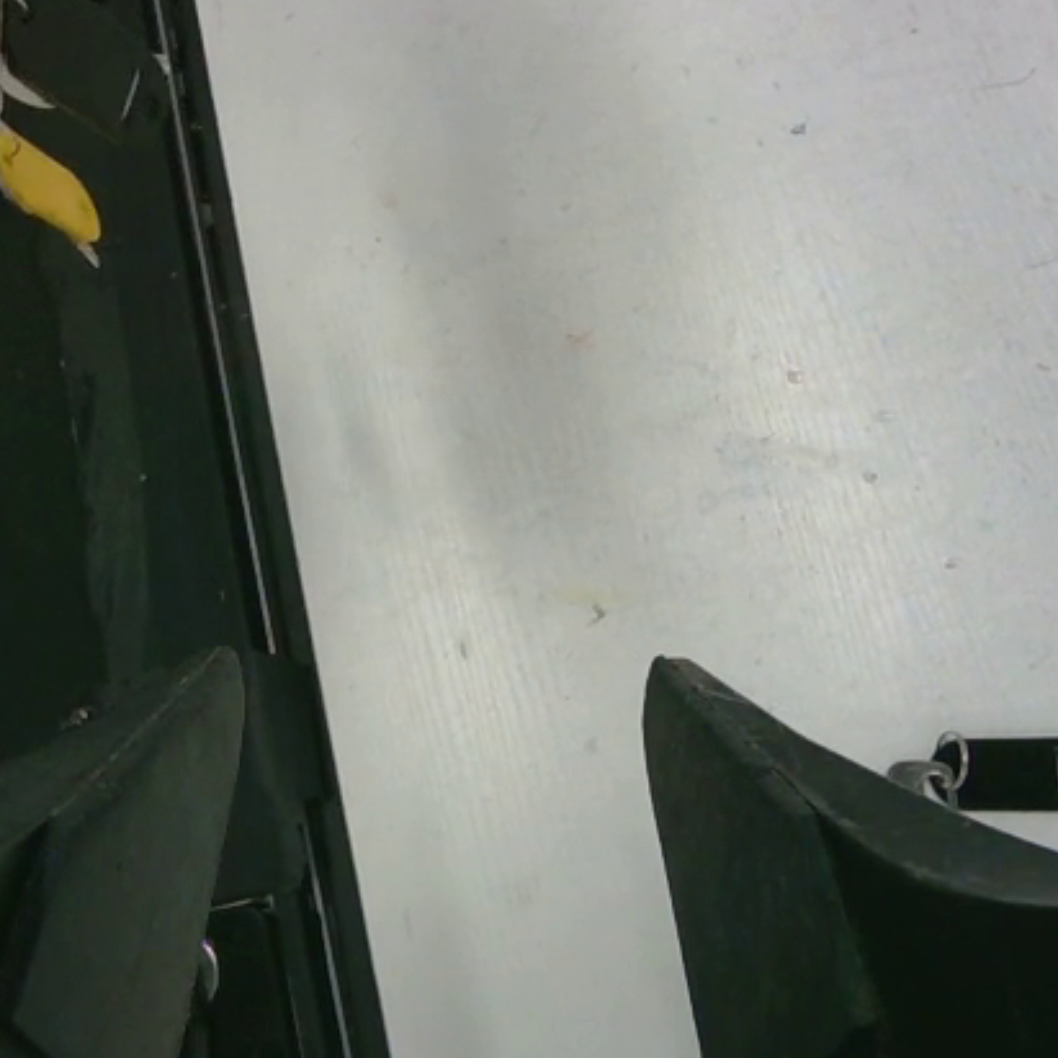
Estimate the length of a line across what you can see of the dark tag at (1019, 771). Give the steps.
Real size ≈ 2.1 cm
Opposite edges: (1018, 810), (1020, 741)
Apparent size = √((1020 - 1018)² + (810 - 741)²) = 69 px
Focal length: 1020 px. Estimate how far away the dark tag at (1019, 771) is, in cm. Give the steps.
Depth = focal length × real size / apparent size = 1020 × 2.1 / 69 = 31.0 cm
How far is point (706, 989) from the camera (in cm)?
11.6
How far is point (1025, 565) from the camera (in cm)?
31.8
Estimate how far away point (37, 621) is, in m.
0.41
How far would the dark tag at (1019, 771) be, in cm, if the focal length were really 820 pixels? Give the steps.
Depth = focal length × real size / apparent size = 820 × 2.1 / 69 = 25.0 cm
